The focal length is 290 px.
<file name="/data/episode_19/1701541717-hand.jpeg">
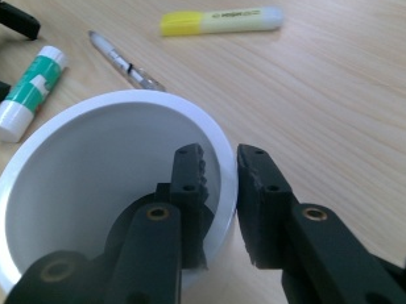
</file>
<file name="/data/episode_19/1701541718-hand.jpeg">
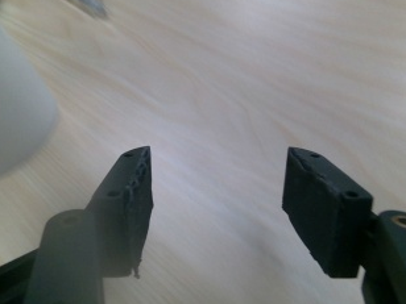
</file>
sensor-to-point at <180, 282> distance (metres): 0.130
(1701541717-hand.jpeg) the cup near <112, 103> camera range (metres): 0.114
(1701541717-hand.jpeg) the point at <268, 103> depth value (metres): 0.231
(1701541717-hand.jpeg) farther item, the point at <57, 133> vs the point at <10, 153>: point at <10, 153>
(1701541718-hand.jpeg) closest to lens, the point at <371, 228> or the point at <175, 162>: point at <371, 228>
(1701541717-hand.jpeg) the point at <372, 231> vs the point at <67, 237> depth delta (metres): 0.048
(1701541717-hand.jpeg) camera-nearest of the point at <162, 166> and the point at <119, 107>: point at <119, 107>
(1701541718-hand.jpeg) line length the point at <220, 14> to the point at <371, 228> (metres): 0.203
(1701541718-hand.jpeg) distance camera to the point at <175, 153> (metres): 0.165
